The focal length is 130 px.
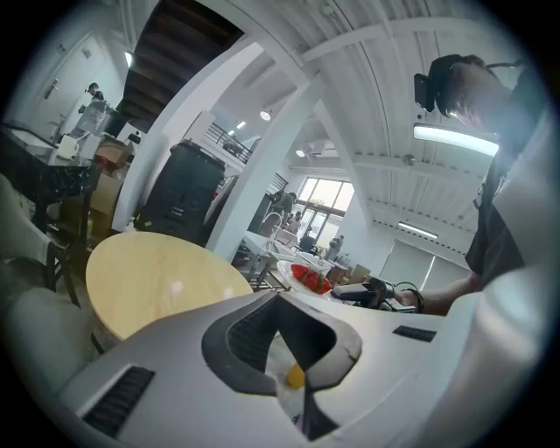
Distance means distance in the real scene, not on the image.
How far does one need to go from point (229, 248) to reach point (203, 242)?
52.9 cm

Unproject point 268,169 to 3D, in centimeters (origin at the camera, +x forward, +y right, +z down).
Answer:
(104.4, -10.1, -44.8)

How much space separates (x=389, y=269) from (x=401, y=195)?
101.39 inches

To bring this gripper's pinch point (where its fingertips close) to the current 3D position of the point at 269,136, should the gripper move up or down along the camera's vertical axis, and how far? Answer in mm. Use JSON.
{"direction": "up", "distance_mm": 828}

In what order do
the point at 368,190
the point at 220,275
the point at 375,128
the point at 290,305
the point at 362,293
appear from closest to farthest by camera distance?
the point at 290,305 < the point at 362,293 < the point at 220,275 < the point at 375,128 < the point at 368,190

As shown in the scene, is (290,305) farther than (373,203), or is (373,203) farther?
(373,203)

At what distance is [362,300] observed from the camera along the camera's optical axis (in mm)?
229

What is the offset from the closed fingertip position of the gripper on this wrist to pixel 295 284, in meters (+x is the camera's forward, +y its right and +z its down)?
(0.120, 0.020, 0.060)

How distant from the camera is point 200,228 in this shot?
118.4 centimetres

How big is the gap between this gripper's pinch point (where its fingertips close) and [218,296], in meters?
0.388

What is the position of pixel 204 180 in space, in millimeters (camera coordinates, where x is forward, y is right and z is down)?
(1062, -683, -384)

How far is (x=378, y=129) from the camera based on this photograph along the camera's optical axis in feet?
4.310

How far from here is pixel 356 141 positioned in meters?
1.726

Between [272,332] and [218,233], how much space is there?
3.486ft

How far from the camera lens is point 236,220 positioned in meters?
1.023

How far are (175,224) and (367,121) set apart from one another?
2500 mm

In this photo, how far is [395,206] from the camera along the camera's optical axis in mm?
2606

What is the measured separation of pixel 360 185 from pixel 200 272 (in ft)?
10.008

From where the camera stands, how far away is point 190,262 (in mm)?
453

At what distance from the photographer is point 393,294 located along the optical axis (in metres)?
0.213

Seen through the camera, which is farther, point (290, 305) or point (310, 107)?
point (310, 107)

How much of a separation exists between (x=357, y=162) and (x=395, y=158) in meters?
0.632

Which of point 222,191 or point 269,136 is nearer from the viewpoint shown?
point 269,136

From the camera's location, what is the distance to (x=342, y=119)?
4.860 ft

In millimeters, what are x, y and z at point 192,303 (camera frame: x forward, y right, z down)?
(292, -240, 220)

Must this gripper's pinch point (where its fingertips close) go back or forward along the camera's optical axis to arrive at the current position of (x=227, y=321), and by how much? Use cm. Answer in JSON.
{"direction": "back", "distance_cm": 5.2}

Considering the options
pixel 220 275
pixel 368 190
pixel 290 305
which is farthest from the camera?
pixel 368 190
